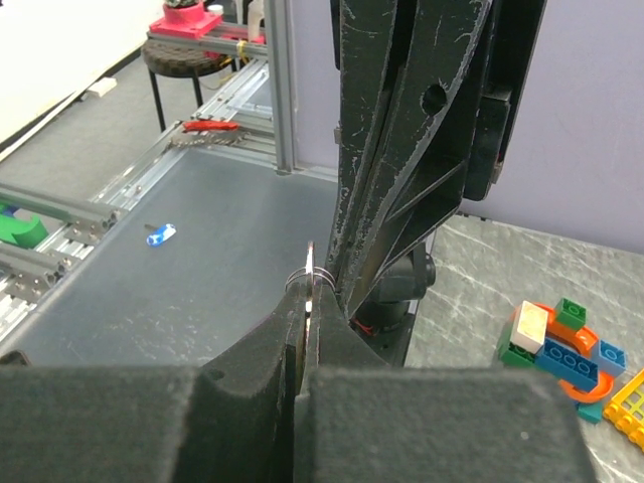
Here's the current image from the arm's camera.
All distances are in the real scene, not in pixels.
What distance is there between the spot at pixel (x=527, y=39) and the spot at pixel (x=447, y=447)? 15.9 centimeters
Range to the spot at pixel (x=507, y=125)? 16.5 centimeters
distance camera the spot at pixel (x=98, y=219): 70.4 centimeters
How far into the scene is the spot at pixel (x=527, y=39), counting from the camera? 14.9 centimeters
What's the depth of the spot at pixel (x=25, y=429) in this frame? 3.1 centimeters
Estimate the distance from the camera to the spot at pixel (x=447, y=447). 3.0 centimeters
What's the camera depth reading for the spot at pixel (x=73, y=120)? 242.7 centimeters
